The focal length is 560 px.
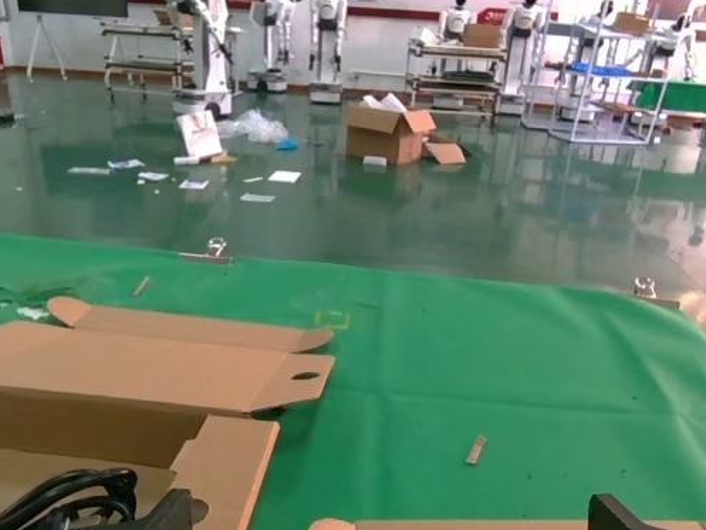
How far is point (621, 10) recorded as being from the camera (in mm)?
4926

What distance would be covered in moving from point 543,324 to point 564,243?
8.185 ft

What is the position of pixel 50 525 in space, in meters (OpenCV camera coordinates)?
(-0.173, 0.148, 0.314)

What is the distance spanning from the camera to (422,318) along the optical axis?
25.44 inches

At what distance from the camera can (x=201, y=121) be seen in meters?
3.848

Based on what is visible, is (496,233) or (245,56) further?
(245,56)

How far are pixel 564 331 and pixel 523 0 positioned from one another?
5.527 metres

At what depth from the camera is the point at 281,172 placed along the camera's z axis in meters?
3.754

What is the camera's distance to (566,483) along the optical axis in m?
0.422

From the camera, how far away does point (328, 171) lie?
385.6cm

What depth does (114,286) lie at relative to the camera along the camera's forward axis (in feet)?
2.214

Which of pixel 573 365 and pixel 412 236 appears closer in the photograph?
pixel 573 365

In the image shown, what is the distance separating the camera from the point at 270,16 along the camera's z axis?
17.897 ft

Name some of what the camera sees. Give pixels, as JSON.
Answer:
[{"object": "cord", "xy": [36, 505]}]

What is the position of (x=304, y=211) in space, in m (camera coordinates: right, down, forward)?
(-0.275, -0.306, 3.178)

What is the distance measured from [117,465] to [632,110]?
18.328 ft

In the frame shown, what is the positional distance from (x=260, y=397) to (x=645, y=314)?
0.500m

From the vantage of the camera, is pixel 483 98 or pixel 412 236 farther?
pixel 483 98
